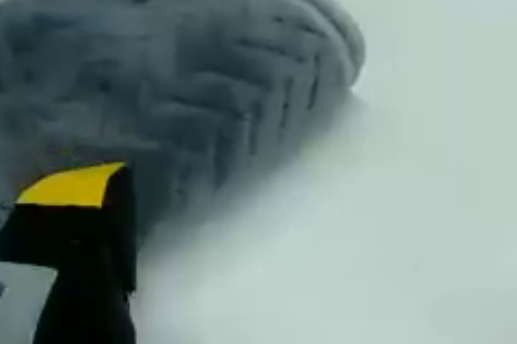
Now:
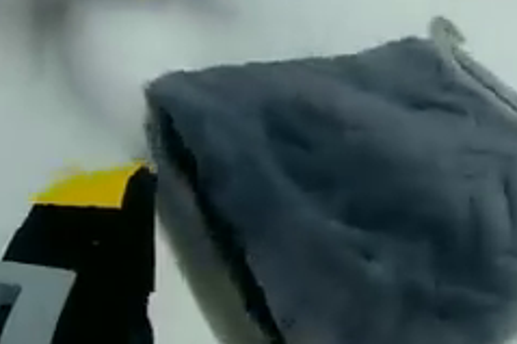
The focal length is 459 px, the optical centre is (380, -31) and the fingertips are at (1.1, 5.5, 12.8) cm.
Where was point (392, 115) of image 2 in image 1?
[111, 10]
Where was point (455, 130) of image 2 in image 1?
[158, 7]
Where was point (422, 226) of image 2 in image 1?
[100, 87]
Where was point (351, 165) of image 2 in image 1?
[55, 53]
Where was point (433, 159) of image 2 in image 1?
[120, 31]
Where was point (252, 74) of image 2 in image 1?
[7, 7]
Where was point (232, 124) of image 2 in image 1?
out of view
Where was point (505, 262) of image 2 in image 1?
[171, 109]
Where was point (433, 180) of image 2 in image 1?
[114, 48]
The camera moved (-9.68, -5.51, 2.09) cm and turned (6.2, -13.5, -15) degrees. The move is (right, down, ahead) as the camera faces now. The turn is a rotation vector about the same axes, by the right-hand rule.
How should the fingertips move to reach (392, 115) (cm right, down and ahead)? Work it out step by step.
In image 1: (111, 10)
Lens distortion: too large to triangulate
Depth by eye ≈ 21.1 cm
Right of the camera ≈ 0.6 cm
Down from the camera ≈ 7.0 cm
Offset = (right, down, depth) - fingertips = (0.6, 7.0, 21.1) - (1.1, 5.5, 12.8) = (-0.5, 1.5, 8.3) cm
Between the fingers? no
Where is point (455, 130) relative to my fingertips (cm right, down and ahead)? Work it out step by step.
In image 1: (158, 7)
Lens distortion: too large to triangulate
Depth by eye ≈ 20.2 cm
Right of the camera ≈ 3.5 cm
Down from the camera ≈ 7.5 cm
Offset = (right, down, depth) - fingertips = (3.5, 7.5, 20.2) - (1.1, 5.5, 12.8) = (2.4, 2.0, 7.4) cm
Between the fingers? no
